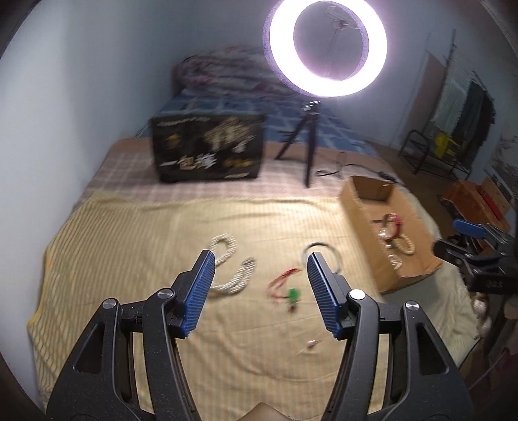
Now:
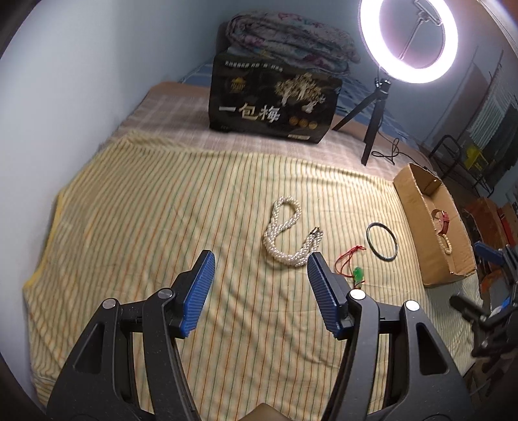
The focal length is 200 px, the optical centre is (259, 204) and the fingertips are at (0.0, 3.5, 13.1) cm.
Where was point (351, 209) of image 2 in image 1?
[287, 234]
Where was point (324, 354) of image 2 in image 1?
[266, 366]
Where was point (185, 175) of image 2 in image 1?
[139, 227]
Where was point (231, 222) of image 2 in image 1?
[175, 262]
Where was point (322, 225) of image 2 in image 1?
[256, 254]
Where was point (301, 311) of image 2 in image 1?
[238, 330]
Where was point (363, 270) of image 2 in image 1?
[299, 290]
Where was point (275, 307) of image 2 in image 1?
[214, 328]
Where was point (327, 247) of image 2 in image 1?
[260, 274]
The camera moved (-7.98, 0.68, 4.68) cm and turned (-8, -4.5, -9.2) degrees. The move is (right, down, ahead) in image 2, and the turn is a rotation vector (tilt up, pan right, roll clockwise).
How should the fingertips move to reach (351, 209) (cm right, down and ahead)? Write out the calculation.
Match in image 1: (287, 234)
Lens distortion: too large to triangulate
Depth ≈ 30.4 cm
Right of the camera ≈ 15.1 cm
Down from the camera ≈ 0.7 cm
Offset = (right, down, depth) - fingertips = (15.1, 0.7, 30.4) - (0.0, 3.5, 13.1) = (15.1, -2.8, 17.3) cm
Is that point where the fingertips would close? no
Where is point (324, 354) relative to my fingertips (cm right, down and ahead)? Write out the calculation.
Match in image 1: (266, 366)
Lens distortion: too large to triangulate
Depth ≈ 17.0 cm
Right of the camera ≈ 7.4 cm
Down from the camera ≈ 17.0 cm
Offset = (right, down, depth) - fingertips = (7.4, 17.0, 17.0) - (0.0, 3.5, 13.1) = (7.4, 13.5, 3.9) cm
Is that point where the fingertips would close? no
